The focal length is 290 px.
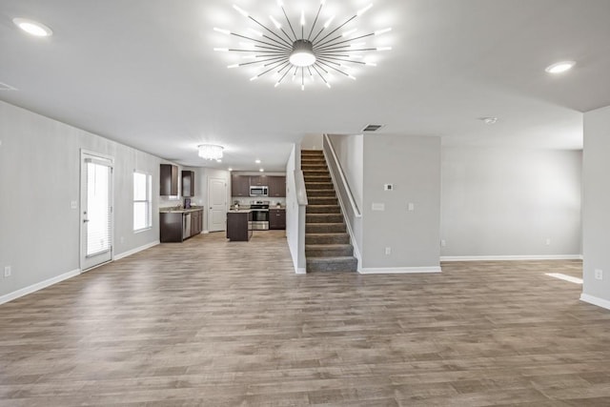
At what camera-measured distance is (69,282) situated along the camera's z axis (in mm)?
4246

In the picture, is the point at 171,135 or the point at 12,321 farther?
the point at 171,135

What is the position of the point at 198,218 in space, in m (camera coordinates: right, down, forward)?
(-3.64, 0.52, 9.88)

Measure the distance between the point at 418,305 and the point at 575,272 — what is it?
12.4 ft

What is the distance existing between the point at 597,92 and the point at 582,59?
3.49 feet

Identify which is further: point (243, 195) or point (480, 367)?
point (243, 195)

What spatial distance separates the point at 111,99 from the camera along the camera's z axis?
3.23 metres

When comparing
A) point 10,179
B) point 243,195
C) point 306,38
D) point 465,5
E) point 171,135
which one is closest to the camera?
point 465,5

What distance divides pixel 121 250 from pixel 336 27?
6186mm

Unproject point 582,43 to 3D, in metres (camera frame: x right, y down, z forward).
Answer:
(1.95, -1.12, 2.02)

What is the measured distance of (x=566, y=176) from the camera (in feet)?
20.6

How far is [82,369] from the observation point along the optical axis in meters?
2.14

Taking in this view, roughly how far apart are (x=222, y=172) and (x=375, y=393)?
10073 millimetres

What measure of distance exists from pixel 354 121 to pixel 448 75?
1677 millimetres

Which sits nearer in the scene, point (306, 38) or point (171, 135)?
point (306, 38)

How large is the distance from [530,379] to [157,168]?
829 centimetres

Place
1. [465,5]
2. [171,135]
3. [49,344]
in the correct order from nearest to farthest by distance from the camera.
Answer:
[465,5], [49,344], [171,135]

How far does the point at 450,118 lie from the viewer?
3943 millimetres

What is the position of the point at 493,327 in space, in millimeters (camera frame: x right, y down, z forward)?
(1881, 1238, 2879)

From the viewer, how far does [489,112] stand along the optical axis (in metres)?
3.65

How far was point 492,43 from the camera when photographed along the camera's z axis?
2.04 metres

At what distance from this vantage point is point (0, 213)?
11.0 feet

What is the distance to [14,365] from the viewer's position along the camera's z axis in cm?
217
